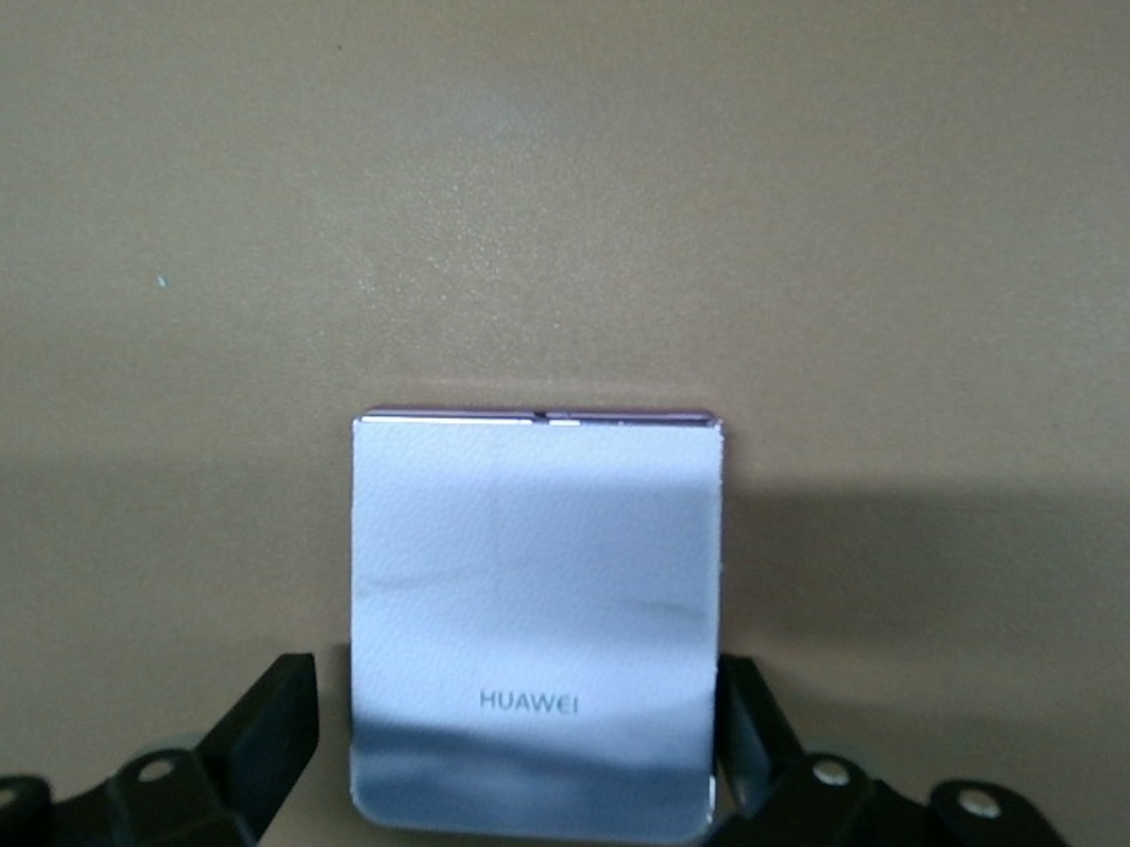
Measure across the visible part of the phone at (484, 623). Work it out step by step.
Physical size ≈ 7.2 cm
Opposite edges: (351, 621), (717, 629)
Apparent size = sqrt((717 - 351)^2 + (629 - 621)^2) = 366 px
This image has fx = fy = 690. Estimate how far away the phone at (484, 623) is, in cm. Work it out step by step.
Depth = focal length * physical size / apparent size = 690 * 7.2 / 366 = 13.6 cm
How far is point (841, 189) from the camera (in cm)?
14.3
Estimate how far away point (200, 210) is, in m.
0.160
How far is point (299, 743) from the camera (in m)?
0.141
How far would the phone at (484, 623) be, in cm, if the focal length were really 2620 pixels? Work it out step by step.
Depth = focal length * physical size / apparent size = 2620 * 7.2 / 366 = 51.5 cm
